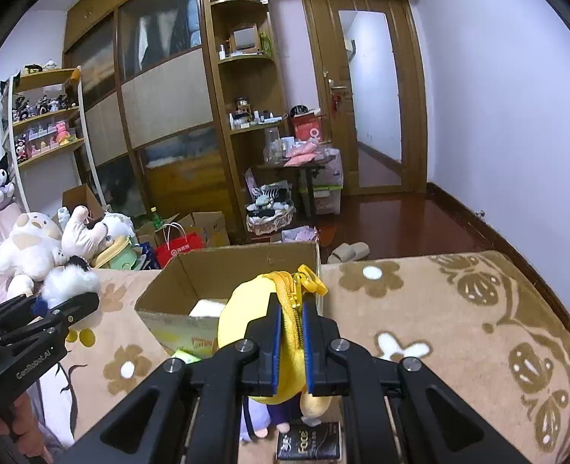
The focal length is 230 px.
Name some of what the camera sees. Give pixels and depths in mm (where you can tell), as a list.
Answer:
- small black pack [309,445]
- yellow plush pouch [246,314]
- purple-and-white doll [260,419]: 183 mm
- white plush [70,284]

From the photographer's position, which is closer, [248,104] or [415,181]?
[248,104]

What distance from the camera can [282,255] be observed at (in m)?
0.351

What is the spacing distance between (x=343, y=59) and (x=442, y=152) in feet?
3.579

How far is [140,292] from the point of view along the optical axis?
46.7 centimetres

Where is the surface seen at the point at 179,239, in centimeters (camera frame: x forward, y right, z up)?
(101.1, -48.8, -3.1)

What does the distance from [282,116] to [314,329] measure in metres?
1.437

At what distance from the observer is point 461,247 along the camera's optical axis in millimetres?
1135

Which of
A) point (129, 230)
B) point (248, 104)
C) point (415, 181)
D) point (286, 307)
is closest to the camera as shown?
point (286, 307)

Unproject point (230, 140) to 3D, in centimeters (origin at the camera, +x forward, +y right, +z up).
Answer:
(122.5, -30.9, 51.4)

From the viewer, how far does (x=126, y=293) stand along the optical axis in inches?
18.39

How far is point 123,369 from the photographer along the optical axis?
27.6cm

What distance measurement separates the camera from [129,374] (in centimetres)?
26.8

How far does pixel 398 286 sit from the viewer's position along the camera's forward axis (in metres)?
0.359

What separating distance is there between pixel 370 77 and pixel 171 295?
1.983m

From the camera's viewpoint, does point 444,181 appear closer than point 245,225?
No

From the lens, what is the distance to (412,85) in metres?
1.438

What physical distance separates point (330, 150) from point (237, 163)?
0.582 metres
